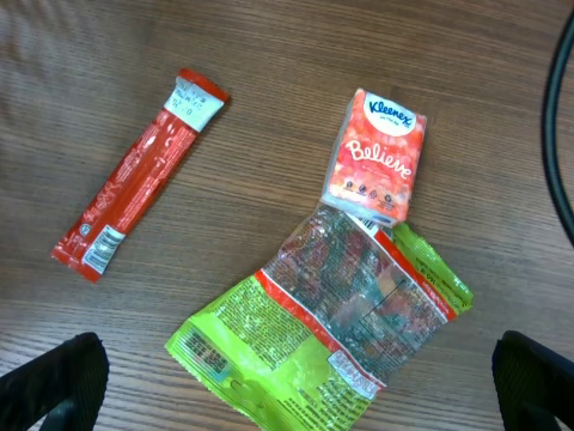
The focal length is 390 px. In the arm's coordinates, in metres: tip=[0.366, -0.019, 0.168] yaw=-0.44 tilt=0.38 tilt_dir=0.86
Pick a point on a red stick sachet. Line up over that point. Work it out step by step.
Red stick sachet: pixel (84, 250)
Going straight down, the gripper lands at: (273, 241)
Offset right in the image ≈ -0.124 m
Offset up in the image ≈ -0.004 m
Image right, in the arm's axes = (cos(yaw), sin(yaw)) = (cos(-0.44), sin(-0.44)) = (0.905, -0.426)
Image up, in the arm's axes = (-sin(yaw), cos(yaw)) = (0.426, 0.905)
Move = offset right * image right + offset up * image up = -0.124 * (0.905, -0.426) + (-0.004) * (0.426, 0.905) = (-0.114, 0.049) m
Goal = tip + move = (0.366, -0.019) + (-0.114, 0.049) = (0.252, 0.030) m
Length of the move = sqrt((-0.114)^2 + 0.049^2) = 0.124 m
Already lined up (within 0.02 m)? 0.124 >= 0.02, so no
